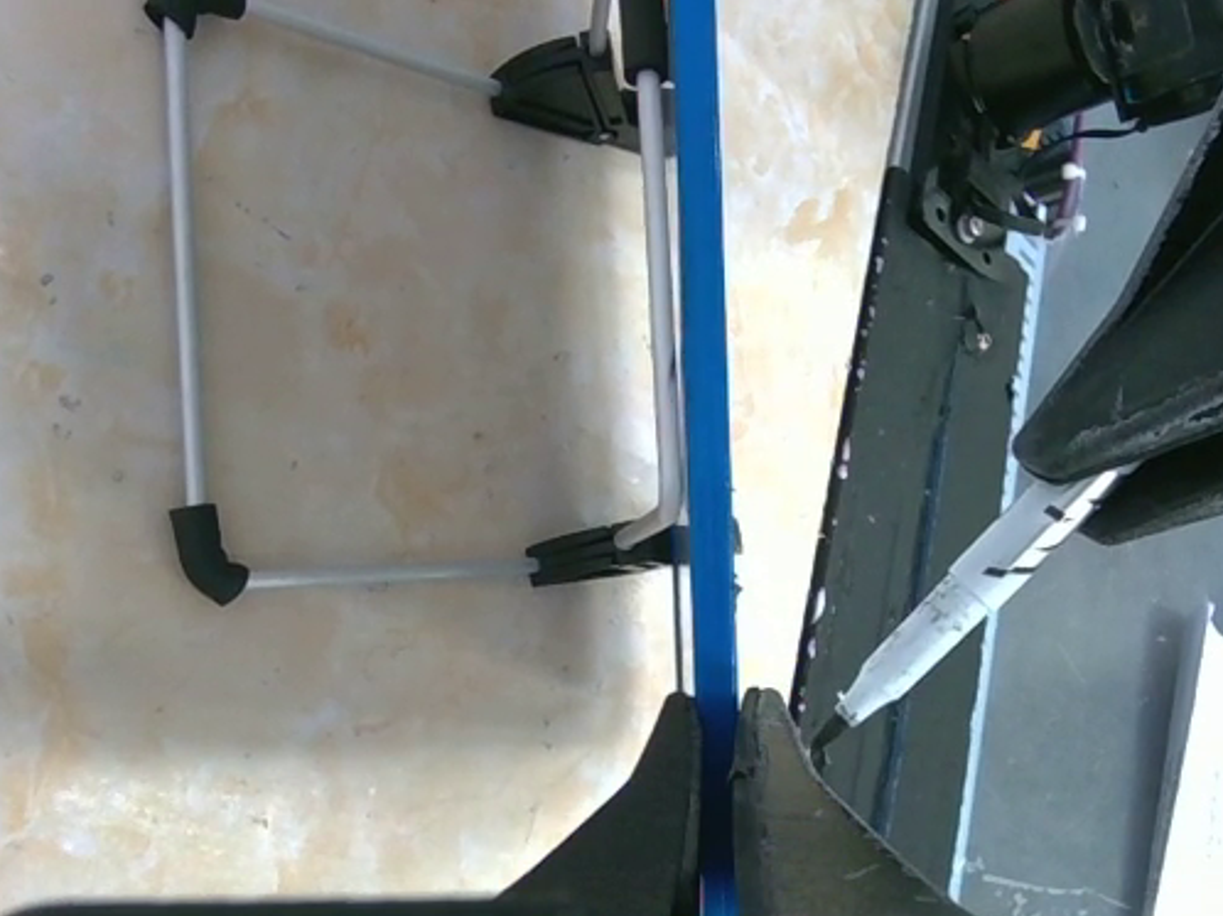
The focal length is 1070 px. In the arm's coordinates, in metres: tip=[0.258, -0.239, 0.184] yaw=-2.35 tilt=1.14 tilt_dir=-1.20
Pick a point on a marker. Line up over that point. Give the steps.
Marker: at (981, 580)
Where the gripper would land: (281, 706)
Error right in the image ≈ 0.040 m
Error up in the image ≈ 0.021 m
Image right, in the arm's axes = (cos(yaw), sin(yaw)) = (cos(-2.35), sin(-2.35)) = (-0.703, -0.711)
Image up, in the arm's axes = (-sin(yaw), cos(yaw)) = (0.711, -0.703)
Move = error right · image right + error up · image up = 0.040 · (-0.703, -0.711) + 0.021 · (0.711, -0.703) = (-0.013, -0.043) m
Goal = tip + move = (0.258, -0.239) + (-0.013, -0.043) = (0.245, -0.282) m
Length of the move = √((-0.013)² + (-0.043)²) = 0.045 m
Lined up before the move (within 0.02 m)? 0.045 ≥ 0.02, so no
